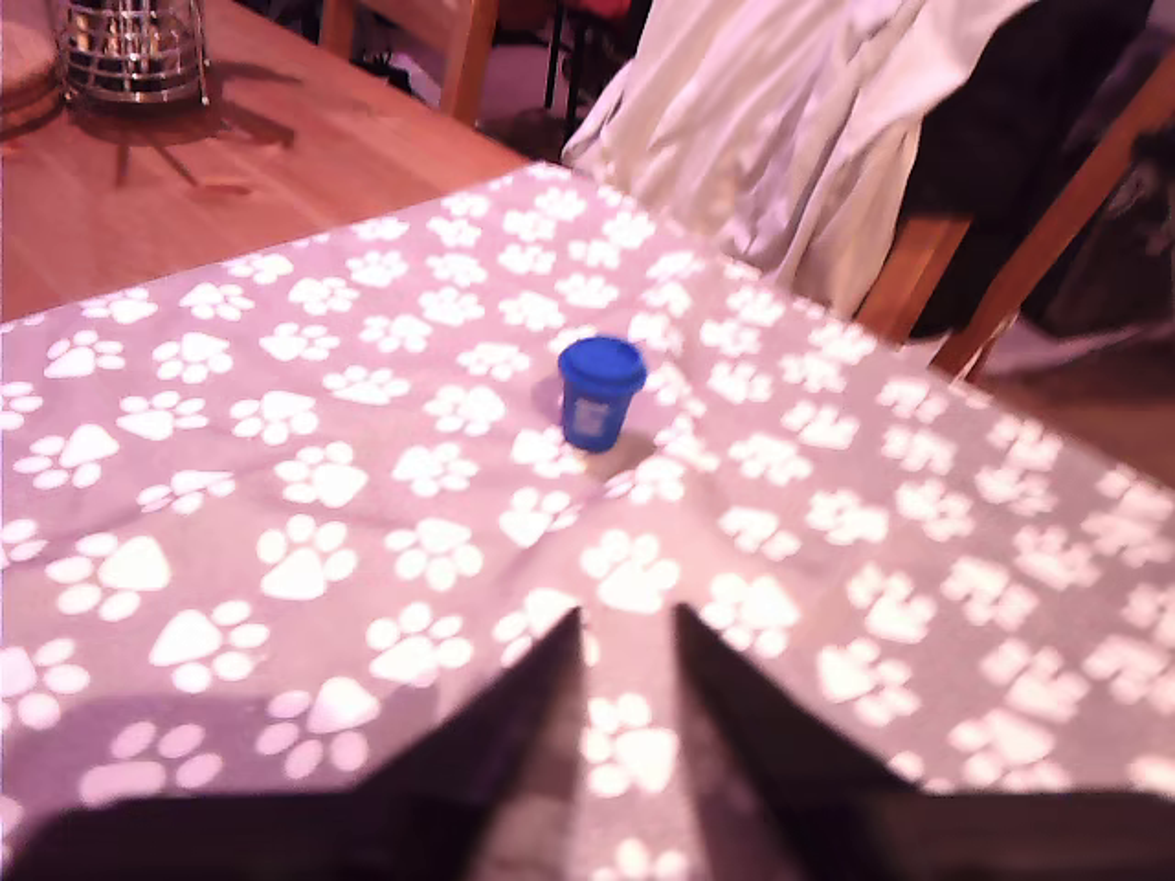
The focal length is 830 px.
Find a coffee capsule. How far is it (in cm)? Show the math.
Location: (601, 390)
Edges: (603, 336), (603, 452)
Span in pixels = 452 - 336 = 116 px
True span ~ 4.8 cm
Depth = focal length * true span / span in pixels = 830 * 4.8 / 116 = 34.3 cm
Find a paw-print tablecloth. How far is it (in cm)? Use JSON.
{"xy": [333, 553], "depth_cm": 28.1}
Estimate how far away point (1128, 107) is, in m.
0.657
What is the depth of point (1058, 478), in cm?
37.8
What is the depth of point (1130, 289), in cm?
205.5
